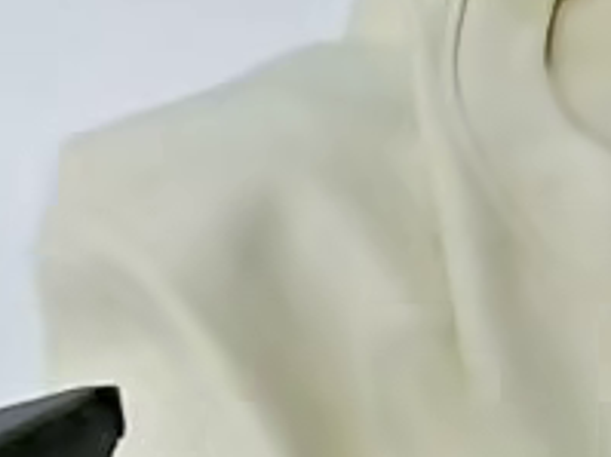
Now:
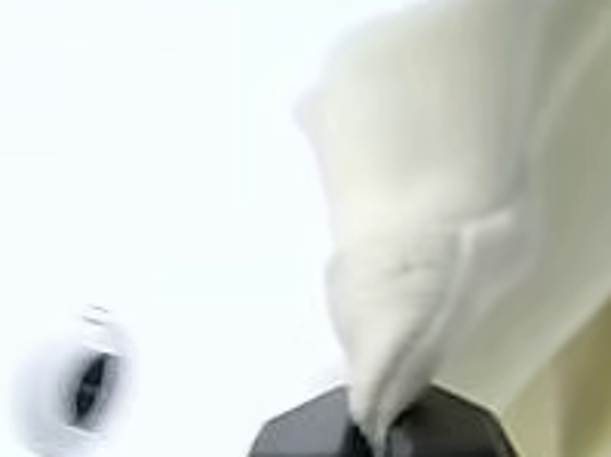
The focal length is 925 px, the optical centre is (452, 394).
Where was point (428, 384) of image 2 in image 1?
moved
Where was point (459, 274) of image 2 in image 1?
moved
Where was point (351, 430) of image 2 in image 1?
on the gripper
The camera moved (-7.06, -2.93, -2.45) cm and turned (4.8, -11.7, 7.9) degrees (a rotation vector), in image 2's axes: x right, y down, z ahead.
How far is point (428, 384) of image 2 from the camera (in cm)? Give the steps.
Same point in image 1: it moved, so can't triangulate
Depth ~ 8.3 cm
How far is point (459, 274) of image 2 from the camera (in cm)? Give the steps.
Same point in image 1: it moved, so can't triangulate
Depth ~ 8.4 cm
